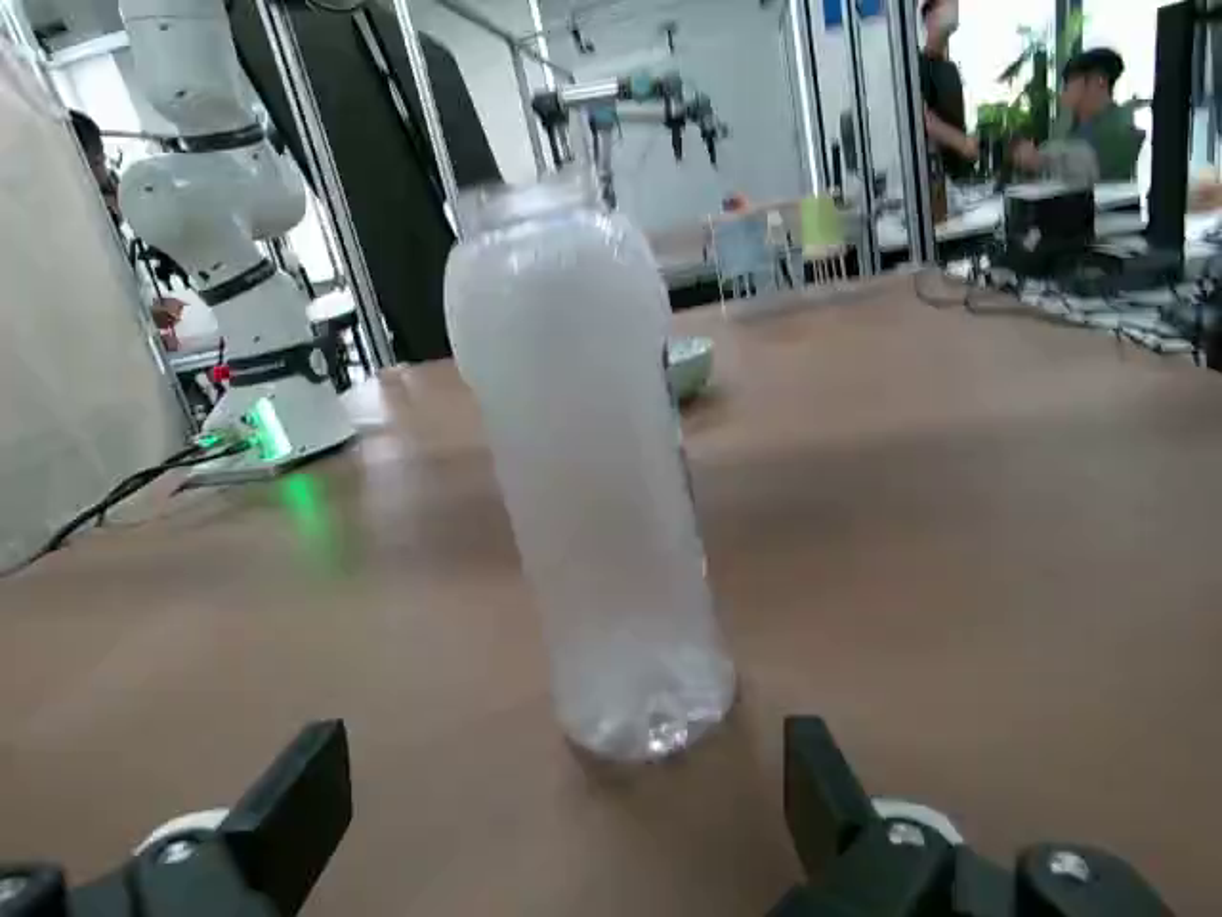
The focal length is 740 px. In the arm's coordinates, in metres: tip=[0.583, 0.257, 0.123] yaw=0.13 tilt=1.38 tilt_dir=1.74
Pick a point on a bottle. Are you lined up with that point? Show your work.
Bottle: at (558, 306)
Going straight down, the gripper lands: below the picture
Offset right in the picture ≈ 0.002 m
Offset up in the picture ≈ 0.140 m
Picture right, in the arm's axes = (cos(yaw), sin(yaw)) = (cos(0.13), sin(0.13)) = (0.992, 0.130)
Picture up, in the arm's axes = (-sin(yaw), cos(yaw)) = (-0.130, 0.992)
Move = offset right · picture right + offset up · picture up = 0.002 · (0.992, 0.130) + 0.140 · (-0.130, 0.992) = (-0.016, 0.139) m
New position = tip + move = (0.583, 0.257) + (-0.016, 0.139) = (0.567, 0.396) m
Length of the move = √((-0.016)² + 0.139²) = 0.140 m
Lined up (within 0.02 m)? 0.140 ≥ 0.02, so no
